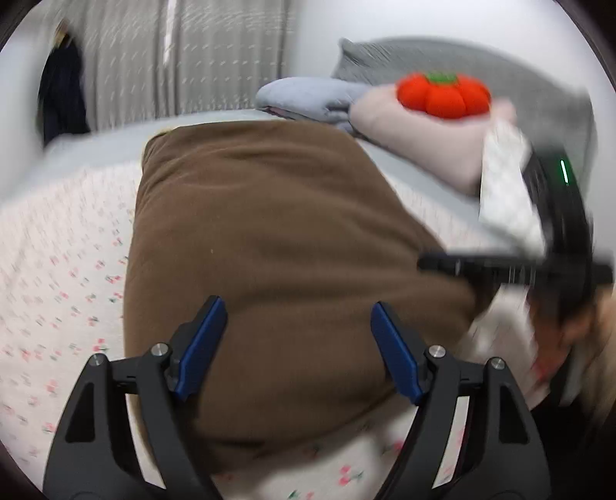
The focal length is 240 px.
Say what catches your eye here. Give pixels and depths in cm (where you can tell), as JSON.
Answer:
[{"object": "orange pumpkin plush", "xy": [443, 96], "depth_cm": 49.8}, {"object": "cherry-print bedsheet", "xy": [58, 277]}, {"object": "grey-blue blanket", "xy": [308, 96], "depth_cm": 79.8}, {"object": "pale pink pillow", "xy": [431, 142], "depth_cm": 53.4}, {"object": "folded brown garment", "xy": [270, 246], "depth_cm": 13.8}, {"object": "white quilted cloth", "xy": [504, 185]}]

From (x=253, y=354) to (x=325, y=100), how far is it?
86.7 cm

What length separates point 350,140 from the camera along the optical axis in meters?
0.26

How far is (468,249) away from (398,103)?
0.58m

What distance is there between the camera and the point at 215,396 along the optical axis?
0.07 meters

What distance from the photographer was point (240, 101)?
76.56 inches

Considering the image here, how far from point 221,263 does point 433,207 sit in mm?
408

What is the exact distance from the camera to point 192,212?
0.15 m

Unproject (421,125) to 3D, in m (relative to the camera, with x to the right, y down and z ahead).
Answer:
(0.351, -0.347, 0.556)

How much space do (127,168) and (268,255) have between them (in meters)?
0.48

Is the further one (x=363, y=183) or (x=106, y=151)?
(x=106, y=151)

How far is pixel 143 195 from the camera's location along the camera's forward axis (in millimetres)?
196

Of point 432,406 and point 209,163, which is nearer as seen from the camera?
point 432,406

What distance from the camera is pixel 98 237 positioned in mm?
221

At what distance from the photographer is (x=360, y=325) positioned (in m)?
0.11

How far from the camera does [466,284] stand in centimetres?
15.2

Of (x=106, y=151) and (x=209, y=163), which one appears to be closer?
(x=209, y=163)

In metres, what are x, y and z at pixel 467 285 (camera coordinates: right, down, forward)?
(0.131, 0.031, 0.150)
